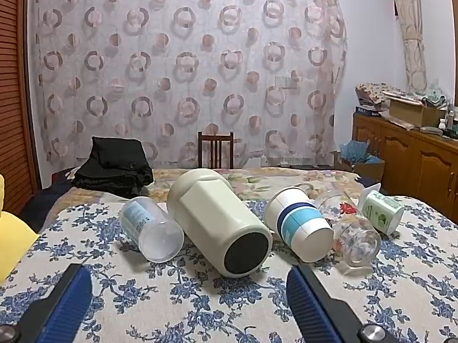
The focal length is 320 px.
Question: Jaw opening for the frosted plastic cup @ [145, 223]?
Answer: 0.053 m

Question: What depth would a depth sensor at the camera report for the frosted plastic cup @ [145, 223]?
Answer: 0.349 m

